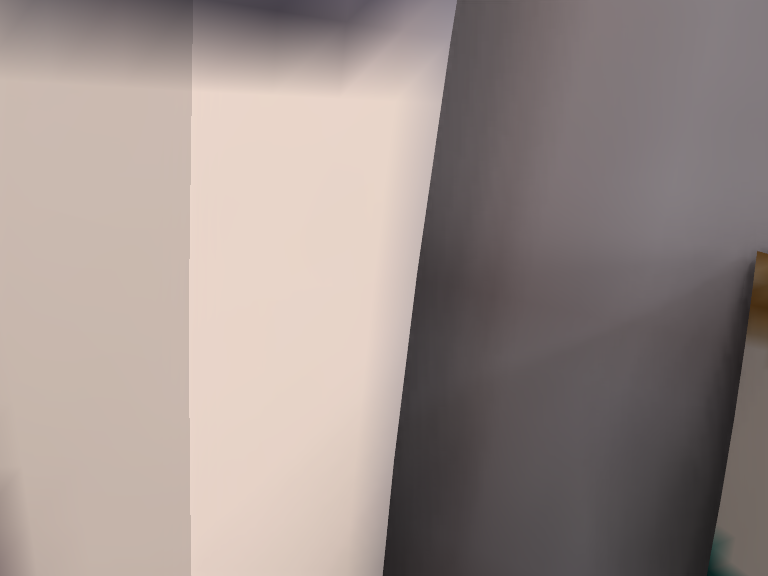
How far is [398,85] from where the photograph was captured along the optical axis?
3.84 inches

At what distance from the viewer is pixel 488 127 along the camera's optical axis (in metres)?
0.177

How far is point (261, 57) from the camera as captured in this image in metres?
0.079

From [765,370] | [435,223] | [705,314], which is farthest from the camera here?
[435,223]

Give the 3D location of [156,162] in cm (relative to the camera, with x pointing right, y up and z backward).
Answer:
(-3.0, 1.6, -7.6)

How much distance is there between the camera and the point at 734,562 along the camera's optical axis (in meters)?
0.147

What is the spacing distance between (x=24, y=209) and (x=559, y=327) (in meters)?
0.156

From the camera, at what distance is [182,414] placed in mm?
89

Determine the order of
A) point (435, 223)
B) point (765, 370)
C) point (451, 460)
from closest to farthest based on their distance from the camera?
point (765, 370), point (435, 223), point (451, 460)

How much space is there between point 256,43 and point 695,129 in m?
0.129

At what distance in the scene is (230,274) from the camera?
0.283 feet

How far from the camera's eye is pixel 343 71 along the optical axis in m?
0.089

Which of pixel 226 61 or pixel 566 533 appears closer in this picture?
pixel 226 61

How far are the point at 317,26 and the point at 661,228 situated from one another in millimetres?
125

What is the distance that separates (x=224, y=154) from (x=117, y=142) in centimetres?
1.3

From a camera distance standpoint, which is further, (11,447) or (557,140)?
(557,140)

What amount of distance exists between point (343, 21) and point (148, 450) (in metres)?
0.071

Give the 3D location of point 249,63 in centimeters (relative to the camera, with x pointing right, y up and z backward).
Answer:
(-1.8, 3.0, -7.8)

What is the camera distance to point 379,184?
10.2cm

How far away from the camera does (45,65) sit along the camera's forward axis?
0.228 feet

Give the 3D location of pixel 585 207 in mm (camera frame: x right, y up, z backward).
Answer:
(60, 24, -174)

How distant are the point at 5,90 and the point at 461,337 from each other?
158 mm

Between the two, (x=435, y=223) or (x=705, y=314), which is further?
(x=435, y=223)
